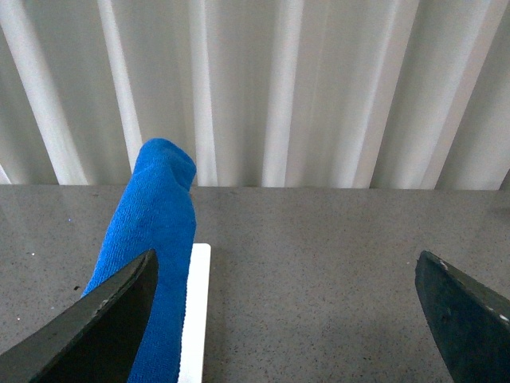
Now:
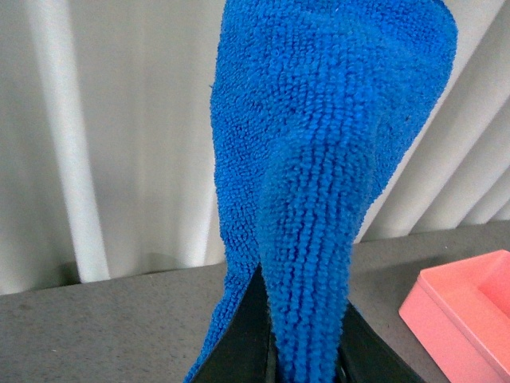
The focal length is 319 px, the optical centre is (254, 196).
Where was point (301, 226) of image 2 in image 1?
moved
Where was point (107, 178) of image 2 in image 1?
[299, 97]
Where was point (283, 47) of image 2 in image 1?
moved
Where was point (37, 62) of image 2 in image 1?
[277, 15]
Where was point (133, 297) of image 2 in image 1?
[302, 197]
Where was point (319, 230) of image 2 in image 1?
moved
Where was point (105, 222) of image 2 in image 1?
[292, 133]
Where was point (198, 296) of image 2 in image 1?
[350, 202]
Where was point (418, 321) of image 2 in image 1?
out of view
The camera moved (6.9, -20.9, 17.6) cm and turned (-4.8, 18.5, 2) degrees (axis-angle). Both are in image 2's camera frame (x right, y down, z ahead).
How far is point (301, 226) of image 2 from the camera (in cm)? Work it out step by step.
In image 1: it moved, so can't triangulate
Depth: about 6.5 cm
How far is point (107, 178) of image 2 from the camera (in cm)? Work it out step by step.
In image 1: (299, 97)
Lens distortion: small
Without the rotation = (299, 97) rotated by (4.8, -18.5, -2) degrees = (191, 66)
Parallax in y = 66 - 178 = -112 px
Pixels from centre = 66 - 196 = -130 px
Depth = (focal length * move down - pixels from centre * move ahead) / parallax = (319 * (-20.9) - (-130) * 17.6) / (-112) = (-6667.1 - (-2288)) / (-112) = -4379.1 / (-112) = 39.1 cm
